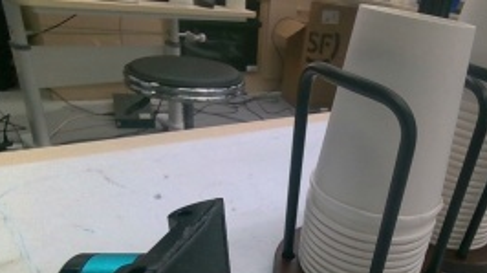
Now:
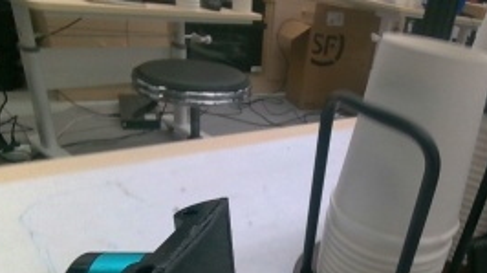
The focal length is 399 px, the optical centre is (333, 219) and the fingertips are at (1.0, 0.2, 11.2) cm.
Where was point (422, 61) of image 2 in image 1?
[399, 26]
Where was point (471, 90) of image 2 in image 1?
[450, 60]
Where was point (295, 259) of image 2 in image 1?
[277, 243]
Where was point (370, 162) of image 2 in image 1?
[349, 137]
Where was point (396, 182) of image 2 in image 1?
[374, 156]
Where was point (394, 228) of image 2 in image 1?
[373, 205]
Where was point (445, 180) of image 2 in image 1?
[425, 155]
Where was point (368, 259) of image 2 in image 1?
[348, 238]
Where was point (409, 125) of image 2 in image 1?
[384, 91]
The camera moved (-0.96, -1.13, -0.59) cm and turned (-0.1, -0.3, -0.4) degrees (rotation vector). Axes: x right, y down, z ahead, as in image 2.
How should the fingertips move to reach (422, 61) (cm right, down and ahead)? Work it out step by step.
In image 1: (399, 26)
Lens distortion: small
Without the rotation = (399, 26) rotated by (0.1, 0.3, 0.4) degrees = (403, 25)
Disparity in y = 25 − 61 = -36 px
Pixels from centre = 25 − 219 = -194 px
Depth = (focal length × move down − pixels from centre × move ahead) / disparity = (399 × (-1.13) − (-194) × (-0.59)) / (-36) = (-450.87 − 114.46) / (-36) = -565.33 / (-36) = 15.7 cm
Right of the camera = (x − centre x) × depth / focal length = (422 − 333) × 15.7 / 399 = 3.5 cm
Down from the camera = (y − centre y) × depth / focal length = (61 − 219) × 15.7 / 399 = -6.2 cm
From the fingertips = (right, down, depth) − fingertips = (3.5, -6.2, 15.7) − (1.0, 0.2, 11.2) = (2.5, -6.4, 4.5) cm
Would closing now pinch that exact spot? no
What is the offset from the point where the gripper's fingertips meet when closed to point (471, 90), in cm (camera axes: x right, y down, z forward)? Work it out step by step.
In image 1: (450, 60)
Lens distortion: small
Without the rotation = (450, 60) rotated by (0.1, 0.3, 0.4) degrees = (453, 60)
Disparity in y = 60 − 90 = -30 px
Pixels from centre = 60 − 219 = -159 px
Depth = (focal length × move down − pixels from centre × move ahead) / disparity = (399 × (-1.13) − (-159) × (-0.59)) / (-30) = (-450.87 − 93.81) / (-30) = -544.68 / (-30) = 18.2 cm
Right of the camera = (x − centre x) × depth / focal length = (471 − 333) × 18.2 / 399 = 6.3 cm
Down from the camera = (y − centre y) × depth / focal length = (90 − 219) × 18.2 / 399 = -5.9 cm
From the fingertips = (right, down, depth) − fingertips = (6.3, -5.9, 18.2) − (1.0, 0.2, 11.2) = (5.3, -6.1, 7.0) cm
Would closing now pinch that exact spot? no
